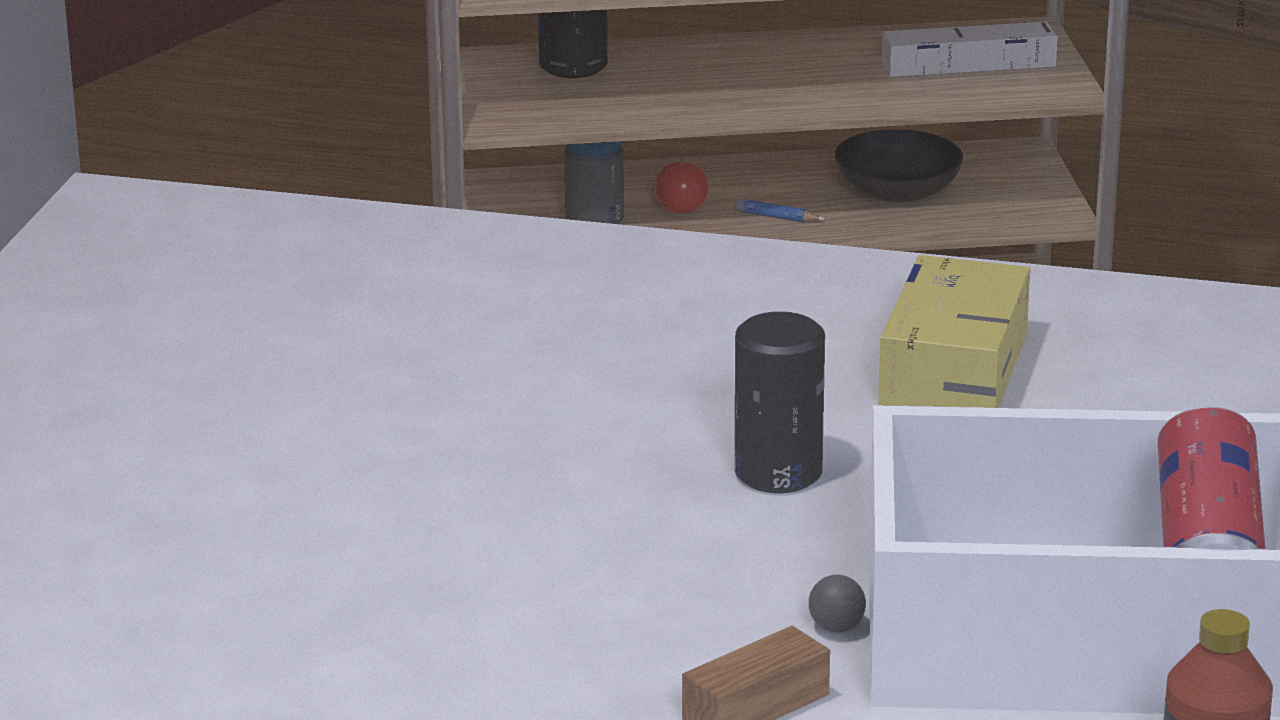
[INFO] the can at pixel (1210, 481) camera distance: 2.19 metres.
[INFO] range the can at pixel (1210, 481) to the bottle at pixel (1219, 675): 0.20 metres.
[INFO] camera range to the ball at pixel (837, 603): 2.27 metres.
[INFO] measured depth of the bottle at pixel (1219, 675): 2.02 metres.
